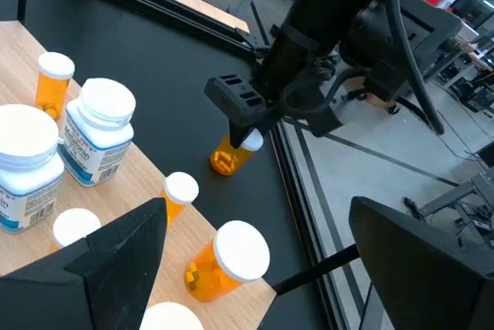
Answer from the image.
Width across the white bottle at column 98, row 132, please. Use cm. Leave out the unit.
5.4

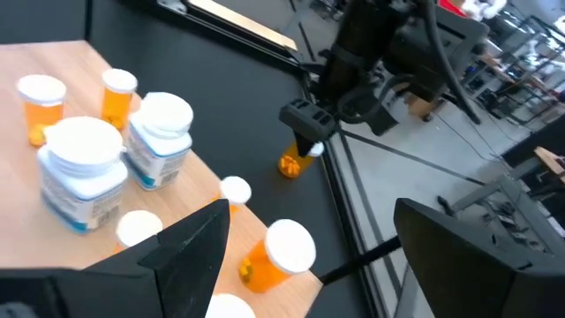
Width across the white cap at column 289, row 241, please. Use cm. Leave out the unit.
4.5

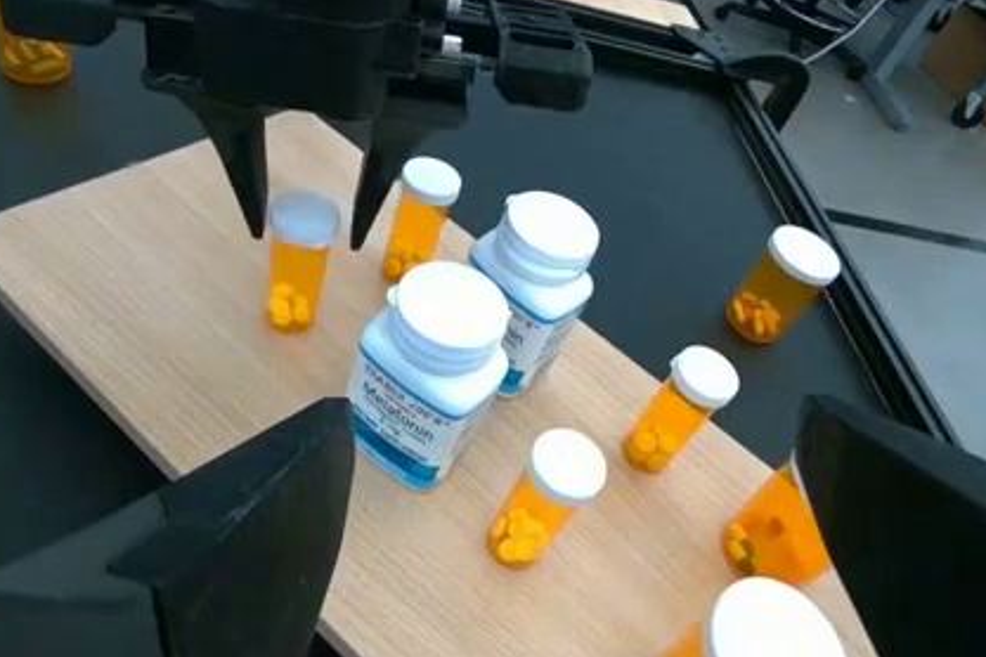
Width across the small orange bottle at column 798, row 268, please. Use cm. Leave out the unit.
4.1

